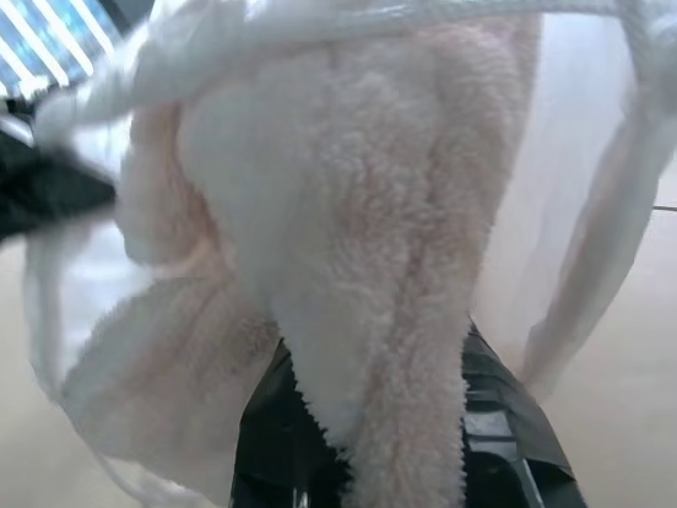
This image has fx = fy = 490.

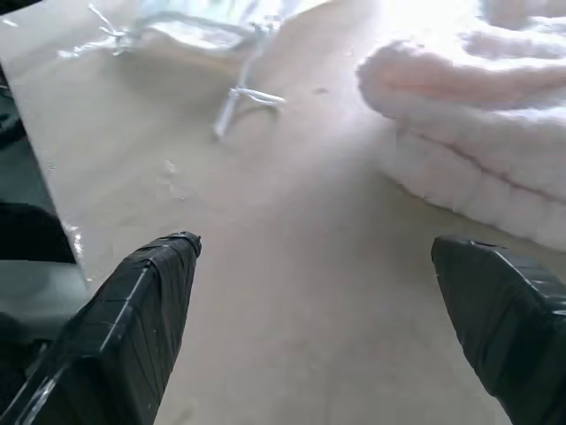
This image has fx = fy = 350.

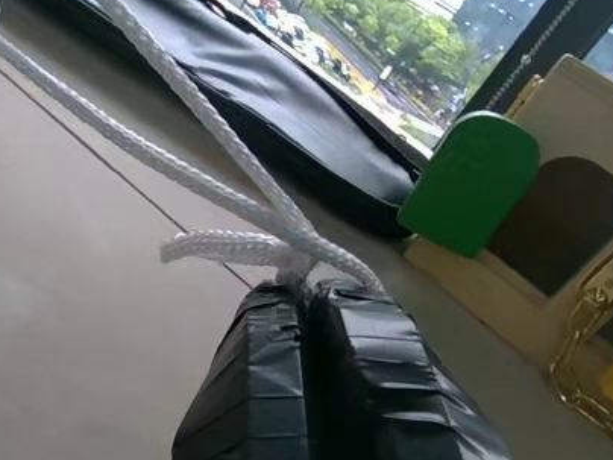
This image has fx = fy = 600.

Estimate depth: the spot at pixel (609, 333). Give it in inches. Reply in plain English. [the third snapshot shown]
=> Looking through the camera, the spot at pixel (609, 333) is about 11.7 in away.
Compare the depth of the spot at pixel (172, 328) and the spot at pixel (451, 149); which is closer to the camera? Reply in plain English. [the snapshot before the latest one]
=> Depth-wise, of the spot at pixel (172, 328) and the spot at pixel (451, 149), the nearer is the spot at pixel (172, 328).
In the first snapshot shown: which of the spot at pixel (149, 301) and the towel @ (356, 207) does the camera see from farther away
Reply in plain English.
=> Checking the spot at pixel (149, 301) against the towel @ (356, 207), the farther from the camera turns out to be the spot at pixel (149, 301).
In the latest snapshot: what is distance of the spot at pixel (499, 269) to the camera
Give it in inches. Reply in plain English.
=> The range from the camera to the spot at pixel (499, 269) is 12.4 in.
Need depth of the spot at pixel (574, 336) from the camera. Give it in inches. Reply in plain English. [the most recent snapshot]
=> The range from the camera to the spot at pixel (574, 336) is 12.0 in.
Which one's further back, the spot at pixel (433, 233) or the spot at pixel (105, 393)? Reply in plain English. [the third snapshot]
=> Depth comparison of the spot at pixel (433, 233) and the spot at pixel (105, 393): the farther is the spot at pixel (433, 233).
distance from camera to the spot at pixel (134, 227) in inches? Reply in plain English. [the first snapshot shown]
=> The camera sees the spot at pixel (134, 227) at a depth of 3.7 in.
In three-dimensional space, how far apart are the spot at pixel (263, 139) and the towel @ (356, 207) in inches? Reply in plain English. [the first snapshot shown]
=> In the real scene, the spot at pixel (263, 139) and the towel @ (356, 207) are separated by 0.6 in, point to point.
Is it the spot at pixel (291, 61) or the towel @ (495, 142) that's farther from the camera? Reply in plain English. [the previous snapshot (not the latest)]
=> Of the spot at pixel (291, 61) and the towel @ (495, 142), the more distant from the viewpoint is the spot at pixel (291, 61).
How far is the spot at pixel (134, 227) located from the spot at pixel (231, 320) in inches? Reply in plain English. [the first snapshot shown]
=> The distance separating the spot at pixel (134, 227) and the spot at pixel (231, 320) is roughly 1.1 in.
